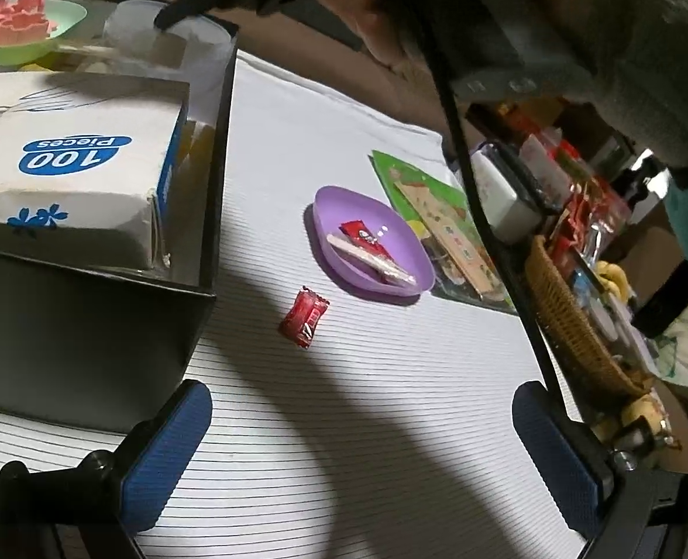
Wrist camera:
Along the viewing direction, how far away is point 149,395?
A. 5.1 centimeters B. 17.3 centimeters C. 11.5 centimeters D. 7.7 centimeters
C
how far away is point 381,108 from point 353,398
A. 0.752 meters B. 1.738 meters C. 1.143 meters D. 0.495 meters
C
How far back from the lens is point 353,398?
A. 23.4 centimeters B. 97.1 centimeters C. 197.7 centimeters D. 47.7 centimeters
A
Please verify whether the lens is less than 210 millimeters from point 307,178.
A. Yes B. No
B
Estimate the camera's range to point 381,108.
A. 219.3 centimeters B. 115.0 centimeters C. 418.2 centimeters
B
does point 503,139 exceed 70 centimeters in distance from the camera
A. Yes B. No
A
